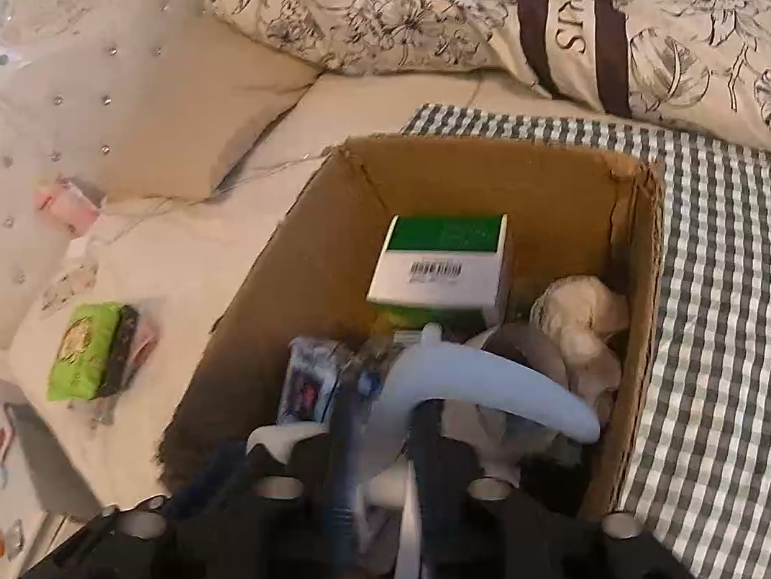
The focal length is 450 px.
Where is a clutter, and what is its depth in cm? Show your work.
Pixel: (444, 271)
Endpoints: (374, 272), (509, 272)
Size in pixels = 509 - 374 = 135 px
Real size ≈ 9.5 cm
Depth = focal length × real size / size in pixels = 450 × 9.5 / 135 = 31.7 cm
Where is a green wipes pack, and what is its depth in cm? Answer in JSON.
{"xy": [81, 358], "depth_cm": 42.8}
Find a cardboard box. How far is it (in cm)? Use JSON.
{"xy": [580, 209], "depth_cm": 26.4}
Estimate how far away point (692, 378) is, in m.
0.26
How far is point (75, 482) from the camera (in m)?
0.77
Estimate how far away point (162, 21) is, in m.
0.87
